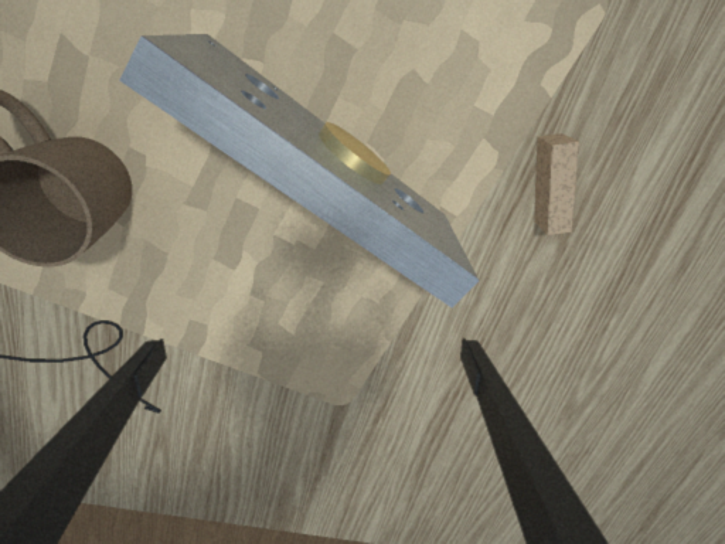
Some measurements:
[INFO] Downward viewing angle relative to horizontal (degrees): 62 degrees
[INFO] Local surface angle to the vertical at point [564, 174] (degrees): 90 degrees
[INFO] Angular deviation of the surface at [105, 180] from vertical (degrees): 2 degrees
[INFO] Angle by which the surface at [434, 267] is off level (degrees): 0 degrees
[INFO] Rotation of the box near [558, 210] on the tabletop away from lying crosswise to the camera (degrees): 82 degrees
